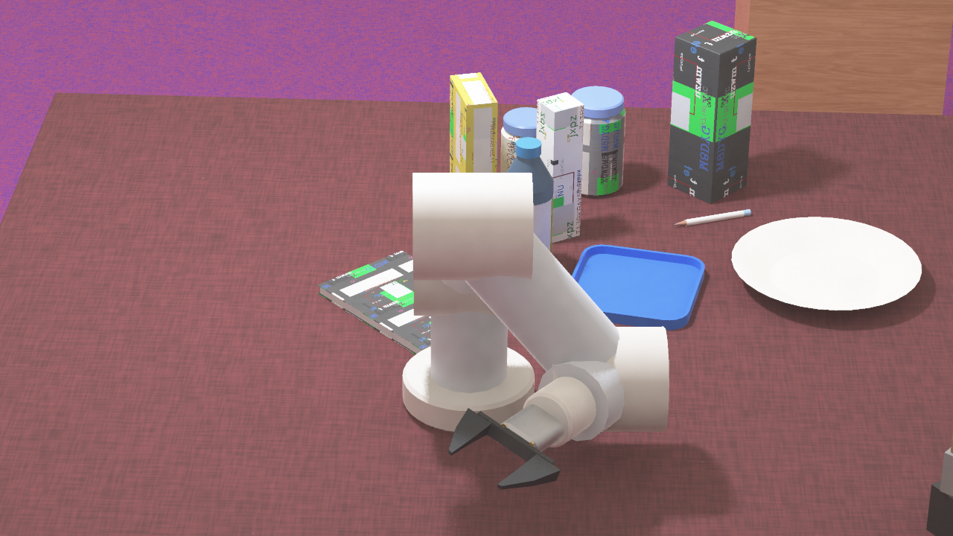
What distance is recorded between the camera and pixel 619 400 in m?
2.587

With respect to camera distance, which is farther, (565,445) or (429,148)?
(429,148)

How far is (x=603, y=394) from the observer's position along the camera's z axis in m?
2.565

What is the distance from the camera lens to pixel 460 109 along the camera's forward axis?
120.39 inches

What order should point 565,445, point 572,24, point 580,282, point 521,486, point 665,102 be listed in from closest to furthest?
point 521,486
point 565,445
point 580,282
point 665,102
point 572,24

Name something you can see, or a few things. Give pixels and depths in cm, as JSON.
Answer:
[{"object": "pen", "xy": [715, 217], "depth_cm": 313.5}]

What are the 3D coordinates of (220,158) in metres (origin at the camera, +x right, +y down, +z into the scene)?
(-0.329, -0.140, 3.273)

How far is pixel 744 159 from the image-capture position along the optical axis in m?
3.197

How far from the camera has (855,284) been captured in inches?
118.14

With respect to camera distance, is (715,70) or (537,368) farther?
(715,70)

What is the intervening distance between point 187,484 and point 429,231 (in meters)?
0.388

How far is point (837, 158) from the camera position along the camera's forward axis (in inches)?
129.49

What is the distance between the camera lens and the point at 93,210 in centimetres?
315.0

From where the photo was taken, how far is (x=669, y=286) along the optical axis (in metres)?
2.994

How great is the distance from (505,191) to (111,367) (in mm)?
572

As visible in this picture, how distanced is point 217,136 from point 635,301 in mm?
671

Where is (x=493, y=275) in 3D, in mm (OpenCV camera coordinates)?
(17, 8, 2531)

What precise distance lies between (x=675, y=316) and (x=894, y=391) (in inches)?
10.89
